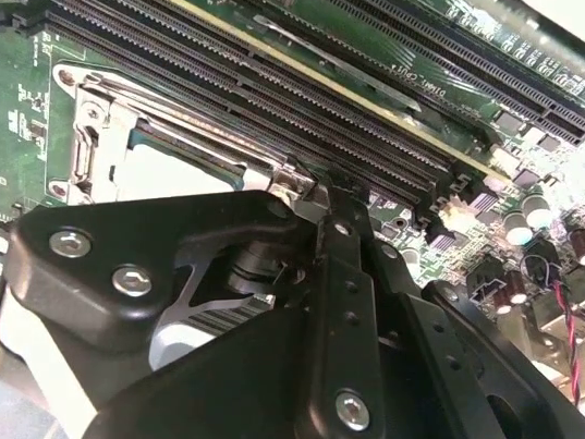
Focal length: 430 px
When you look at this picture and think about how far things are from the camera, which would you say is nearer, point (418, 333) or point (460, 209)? Point (418, 333).
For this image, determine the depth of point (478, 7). 0.109 metres.
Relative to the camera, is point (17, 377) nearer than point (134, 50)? Yes.
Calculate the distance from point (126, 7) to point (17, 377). 0.101 metres.
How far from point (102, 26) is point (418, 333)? 0.124 metres.
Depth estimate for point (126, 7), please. 0.125 metres.
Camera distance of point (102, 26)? 0.131 metres.
